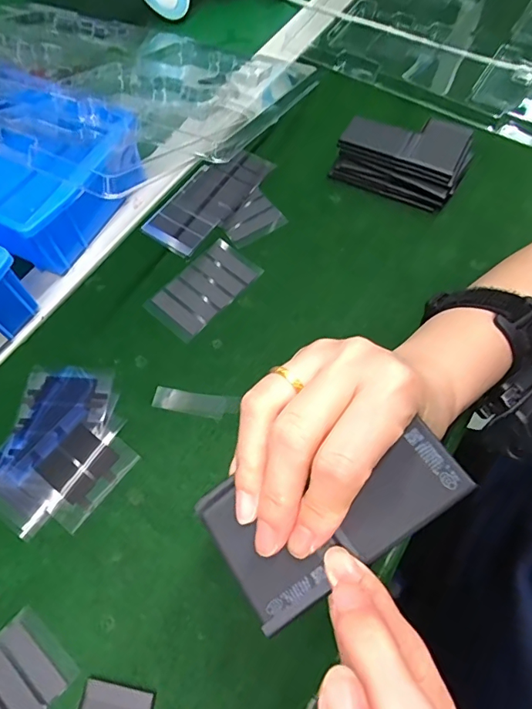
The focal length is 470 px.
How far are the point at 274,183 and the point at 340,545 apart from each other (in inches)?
13.21

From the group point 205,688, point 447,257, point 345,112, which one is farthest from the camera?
point 345,112

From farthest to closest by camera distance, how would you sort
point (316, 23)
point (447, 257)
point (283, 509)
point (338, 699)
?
point (316, 23), point (447, 257), point (283, 509), point (338, 699)

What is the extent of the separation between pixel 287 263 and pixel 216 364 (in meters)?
0.107

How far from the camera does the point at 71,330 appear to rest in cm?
36.3

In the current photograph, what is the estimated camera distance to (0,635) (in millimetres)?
273

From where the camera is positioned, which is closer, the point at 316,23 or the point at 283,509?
the point at 283,509

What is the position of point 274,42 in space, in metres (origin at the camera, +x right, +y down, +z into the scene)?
(0.009, -0.329, 0.499)

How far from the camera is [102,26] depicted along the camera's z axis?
49.8 cm

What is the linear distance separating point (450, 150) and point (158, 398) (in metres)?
0.325

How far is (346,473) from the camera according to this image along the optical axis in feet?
0.525

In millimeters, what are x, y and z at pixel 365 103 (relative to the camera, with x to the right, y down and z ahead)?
(102, -258, 486)

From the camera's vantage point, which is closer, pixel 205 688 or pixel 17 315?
pixel 205 688

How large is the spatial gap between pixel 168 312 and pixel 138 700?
0.803ft

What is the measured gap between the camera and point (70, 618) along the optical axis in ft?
0.905

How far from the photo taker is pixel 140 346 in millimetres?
352

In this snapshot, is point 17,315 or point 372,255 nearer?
point 17,315

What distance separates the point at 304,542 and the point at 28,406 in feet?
0.801

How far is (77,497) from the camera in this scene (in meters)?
0.304

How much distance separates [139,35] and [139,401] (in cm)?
40.0

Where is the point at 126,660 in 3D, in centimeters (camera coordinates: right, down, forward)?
(-7.9, 17.2, 26.5)

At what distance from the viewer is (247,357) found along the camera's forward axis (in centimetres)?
34.5

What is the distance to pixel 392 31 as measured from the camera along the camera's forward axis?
1.806ft
